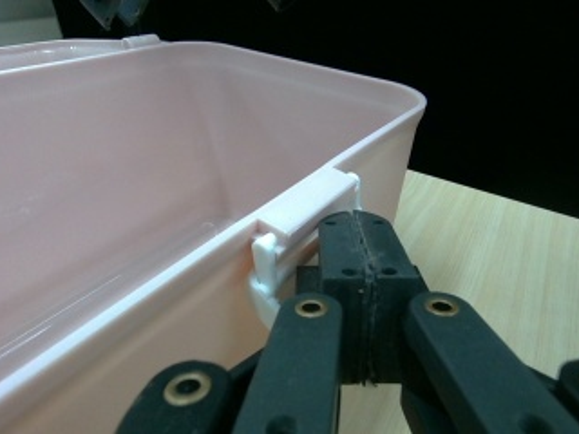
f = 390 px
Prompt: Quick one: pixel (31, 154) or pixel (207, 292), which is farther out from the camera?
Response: pixel (31, 154)

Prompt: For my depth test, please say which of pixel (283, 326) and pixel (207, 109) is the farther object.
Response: pixel (207, 109)

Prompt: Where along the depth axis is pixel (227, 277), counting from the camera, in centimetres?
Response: 8.4

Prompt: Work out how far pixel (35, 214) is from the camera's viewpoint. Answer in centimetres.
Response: 20.8

